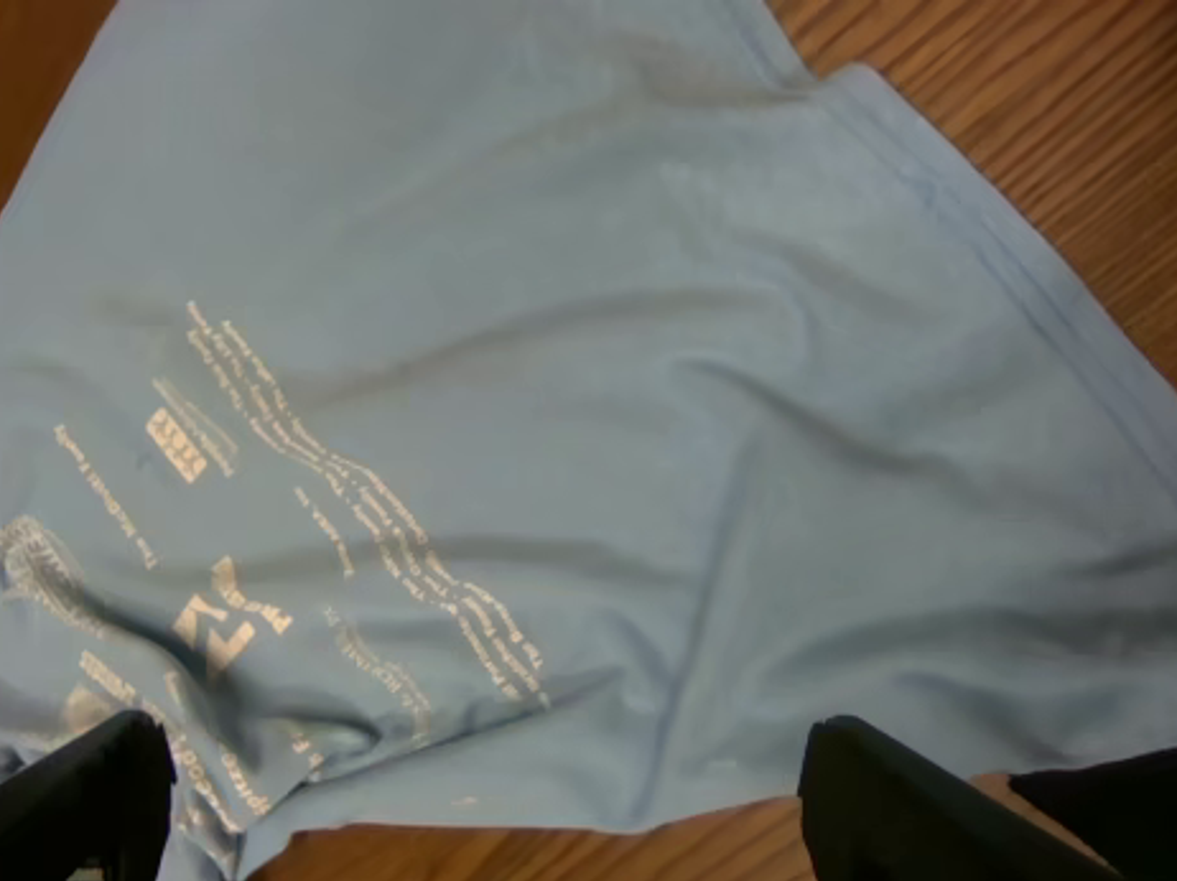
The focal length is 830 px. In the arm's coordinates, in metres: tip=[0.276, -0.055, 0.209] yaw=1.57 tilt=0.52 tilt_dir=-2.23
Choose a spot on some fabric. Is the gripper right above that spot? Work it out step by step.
Fabric: at (523, 429)
Where the gripper would land: (743, 486)
Error right in the image ≈ -0.084 m
Error up in the image ≈ 0.017 m
Image right, in the arm's axes = (cos(yaw), sin(yaw)) = (cos(1.57), sin(1.57)) = (0.001, 1.000)
Image up, in the arm's axes = (-sin(yaw), cos(yaw)) = (-1.000, 0.001)
Move = error right × image right + error up × image up = -0.084 × (0.001, 1.000) + 0.017 × (-1.000, 0.001) = (-0.017, -0.084) m
Goal = tip + move = (0.276, -0.055) + (-0.017, -0.084) = (0.259, -0.139) m
Distance to move = √((-0.017)² + (-0.084)²) = 0.086 m
Lined up (within 0.02 m)? 0.086 ≥ 0.02, so no
